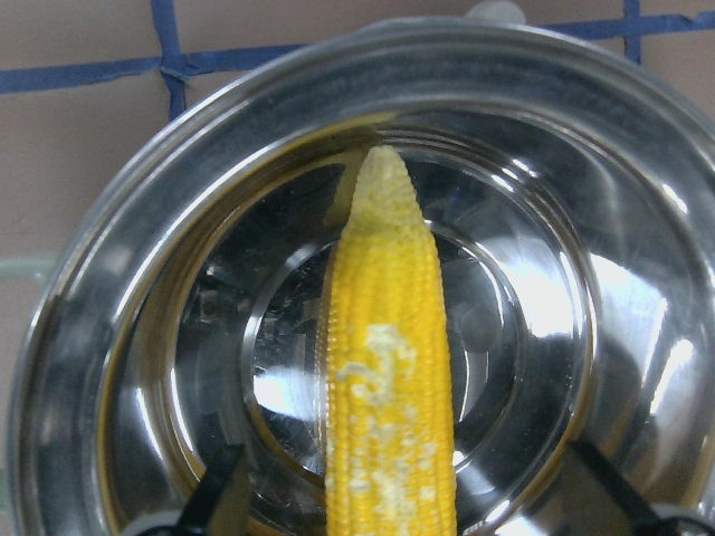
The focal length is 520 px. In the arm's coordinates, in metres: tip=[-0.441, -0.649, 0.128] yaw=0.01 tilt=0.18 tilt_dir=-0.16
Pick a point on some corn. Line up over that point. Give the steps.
Corn: at (391, 440)
Going straight down, the gripper lands at: (383, 422)
Offset right in the picture ≈ 0.003 m
Offset up in the picture ≈ -0.007 m
Picture right, in the arm's axes = (cos(yaw), sin(yaw)) = (cos(0.01), sin(0.01)) = (1.000, 0.010)
Picture up, in the arm's axes = (-sin(yaw), cos(yaw)) = (-0.010, 1.000)
Move = offset right × picture right + offset up × picture up = 0.003 × (1.000, 0.010) + (-0.007) × (-0.010, 1.000) = (0.003, -0.007) m
New position = tip + move = (-0.441, -0.649) + (0.003, -0.007) = (-0.438, -0.656) m
Length of the move = √(0.003² + (-0.007)²) = 0.008 m
Lined up before moving (within 0.02 m)? 0.008 < 0.02, so yes
